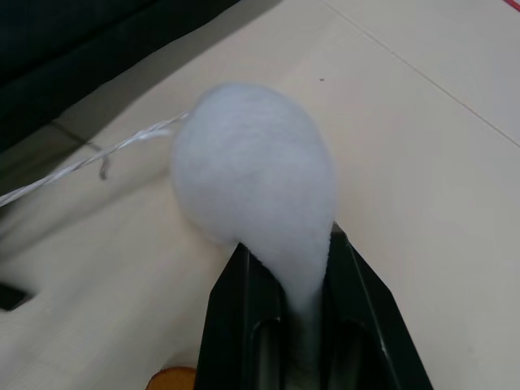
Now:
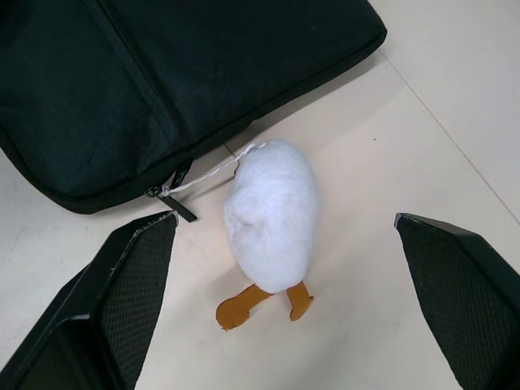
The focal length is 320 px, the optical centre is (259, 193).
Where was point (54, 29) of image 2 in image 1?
out of view
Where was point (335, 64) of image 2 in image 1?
out of view
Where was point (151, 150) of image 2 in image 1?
out of view
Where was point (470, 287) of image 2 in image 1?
on the gripper
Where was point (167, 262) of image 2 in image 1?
on the gripper
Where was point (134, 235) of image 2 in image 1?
on the gripper
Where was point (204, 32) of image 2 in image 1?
out of view
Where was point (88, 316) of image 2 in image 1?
on the gripper
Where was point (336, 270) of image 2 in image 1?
hidden
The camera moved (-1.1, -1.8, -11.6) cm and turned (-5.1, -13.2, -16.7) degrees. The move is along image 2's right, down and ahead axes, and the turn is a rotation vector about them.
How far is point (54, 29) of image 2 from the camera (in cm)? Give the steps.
Match in image 1: out of view, so can't triangulate
Depth by eye ≈ 19.0 cm
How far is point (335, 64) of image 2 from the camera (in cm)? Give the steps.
Match in image 1: out of view, so can't triangulate
Depth by eye ≈ 23.9 cm
